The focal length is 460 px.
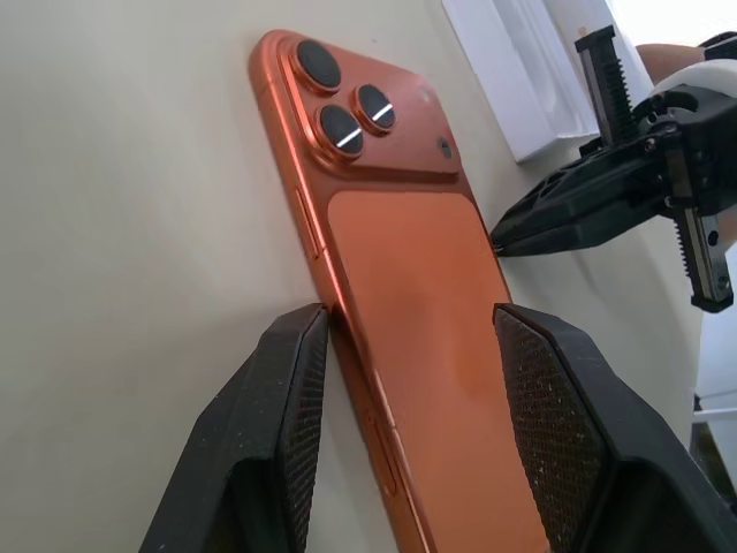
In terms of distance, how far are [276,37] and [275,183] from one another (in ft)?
0.13

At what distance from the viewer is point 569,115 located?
27.9cm

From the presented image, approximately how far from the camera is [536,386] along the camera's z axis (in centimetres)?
7.9

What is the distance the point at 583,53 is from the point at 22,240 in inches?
7.98

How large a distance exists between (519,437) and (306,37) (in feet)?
0.38

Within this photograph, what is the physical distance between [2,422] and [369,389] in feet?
0.21

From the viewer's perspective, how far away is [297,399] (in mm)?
70

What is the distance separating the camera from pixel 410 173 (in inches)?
5.63

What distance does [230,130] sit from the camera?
0.346 feet

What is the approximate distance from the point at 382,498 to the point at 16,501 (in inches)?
2.64

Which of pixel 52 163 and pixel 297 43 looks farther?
pixel 297 43

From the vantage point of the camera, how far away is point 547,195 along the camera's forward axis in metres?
0.17

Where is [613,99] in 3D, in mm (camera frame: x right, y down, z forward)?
(98, -72, 181)

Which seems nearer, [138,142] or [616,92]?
[138,142]

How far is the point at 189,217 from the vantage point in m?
0.09

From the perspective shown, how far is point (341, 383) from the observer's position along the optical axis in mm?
103

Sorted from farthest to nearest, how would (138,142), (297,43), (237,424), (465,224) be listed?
(465,224), (297,43), (138,142), (237,424)

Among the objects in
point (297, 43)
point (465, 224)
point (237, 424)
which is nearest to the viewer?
point (237, 424)

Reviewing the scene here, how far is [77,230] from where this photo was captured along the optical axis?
7.9cm

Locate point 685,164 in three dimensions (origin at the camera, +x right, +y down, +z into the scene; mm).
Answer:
(114, -41, 162)

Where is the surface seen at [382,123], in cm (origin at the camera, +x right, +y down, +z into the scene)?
(0.4, -4.6, 13.5)

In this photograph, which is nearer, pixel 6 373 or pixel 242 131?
pixel 6 373

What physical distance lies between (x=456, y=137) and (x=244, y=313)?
13.3cm
